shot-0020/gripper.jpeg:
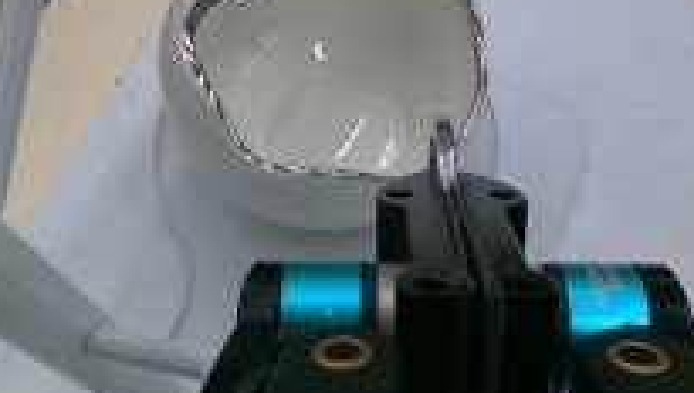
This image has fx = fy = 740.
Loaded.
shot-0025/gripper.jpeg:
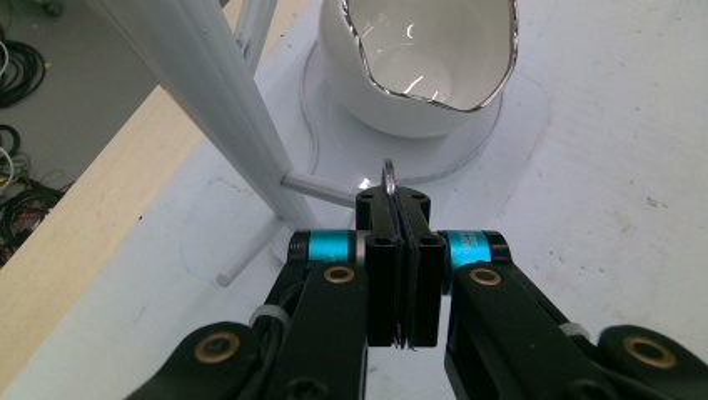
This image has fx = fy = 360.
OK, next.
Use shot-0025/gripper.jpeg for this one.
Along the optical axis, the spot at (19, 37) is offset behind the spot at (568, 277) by 32.4 inches.
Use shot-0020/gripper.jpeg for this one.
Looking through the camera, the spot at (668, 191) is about 14.0 inches away.
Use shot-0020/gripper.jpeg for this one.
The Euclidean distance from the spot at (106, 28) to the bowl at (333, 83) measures 5.9 inches.
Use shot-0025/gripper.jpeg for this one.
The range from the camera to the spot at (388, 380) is 10.0 inches.
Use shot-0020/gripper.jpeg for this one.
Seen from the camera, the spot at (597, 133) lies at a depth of 14.6 inches.
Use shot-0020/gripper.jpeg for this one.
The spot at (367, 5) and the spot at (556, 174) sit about 4.9 inches from each other.
